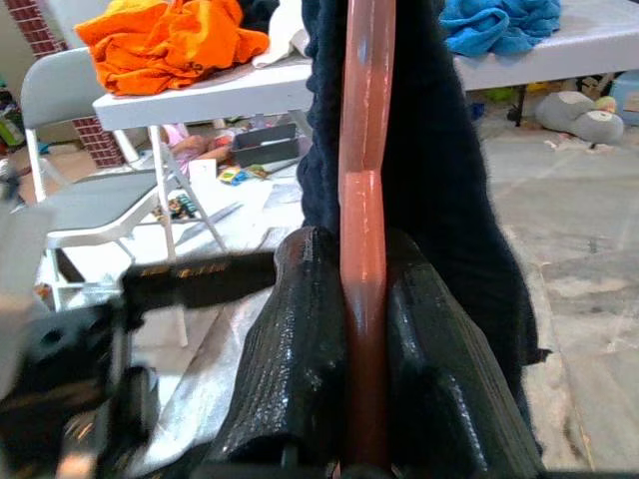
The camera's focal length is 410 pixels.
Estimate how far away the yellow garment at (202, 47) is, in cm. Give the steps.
Physical size ≈ 27.8 cm
Edges: (90, 47), (267, 47)
Size in pixels = 267 - 90 = 177 px
Distance from the camera = focal length × physical size / size in pixels = 410 × 27.8 / 177 = 64.4 cm
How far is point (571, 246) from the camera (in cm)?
117.1
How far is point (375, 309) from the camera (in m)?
0.067
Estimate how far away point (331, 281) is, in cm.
7.0
